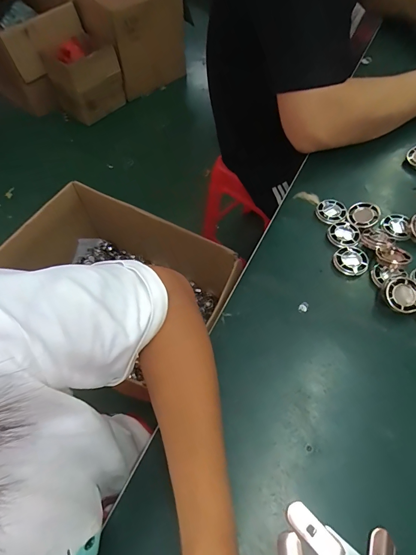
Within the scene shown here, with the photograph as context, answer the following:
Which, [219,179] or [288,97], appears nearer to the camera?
[288,97]

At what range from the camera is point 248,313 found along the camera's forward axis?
37.7cm

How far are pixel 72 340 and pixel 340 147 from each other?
48.9 cm

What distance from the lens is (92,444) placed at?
0.268 m

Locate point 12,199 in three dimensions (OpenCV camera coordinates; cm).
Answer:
(-87.7, -35.1, 151.1)

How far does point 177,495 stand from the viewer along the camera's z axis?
0.249 meters

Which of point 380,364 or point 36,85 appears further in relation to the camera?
point 36,85

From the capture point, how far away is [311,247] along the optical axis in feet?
1.373

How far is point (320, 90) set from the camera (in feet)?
1.488

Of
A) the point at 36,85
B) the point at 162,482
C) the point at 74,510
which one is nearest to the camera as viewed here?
the point at 74,510

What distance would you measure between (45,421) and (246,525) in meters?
0.191

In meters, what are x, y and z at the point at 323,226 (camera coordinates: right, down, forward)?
(0.153, -0.068, 0.445)

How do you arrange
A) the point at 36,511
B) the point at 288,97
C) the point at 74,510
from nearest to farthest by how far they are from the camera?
the point at 36,511, the point at 74,510, the point at 288,97

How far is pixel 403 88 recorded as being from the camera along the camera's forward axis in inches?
18.97

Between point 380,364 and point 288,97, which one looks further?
point 288,97

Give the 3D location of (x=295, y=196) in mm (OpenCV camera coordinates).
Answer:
(124, -115, 475)

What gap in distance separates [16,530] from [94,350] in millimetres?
106

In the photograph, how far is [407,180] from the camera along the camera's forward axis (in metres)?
0.493

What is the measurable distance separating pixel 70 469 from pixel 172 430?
0.259ft

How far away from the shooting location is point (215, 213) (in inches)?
49.45

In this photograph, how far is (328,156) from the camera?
0.522m

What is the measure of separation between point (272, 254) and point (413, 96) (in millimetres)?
337

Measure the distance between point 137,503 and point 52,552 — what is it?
0.297 ft
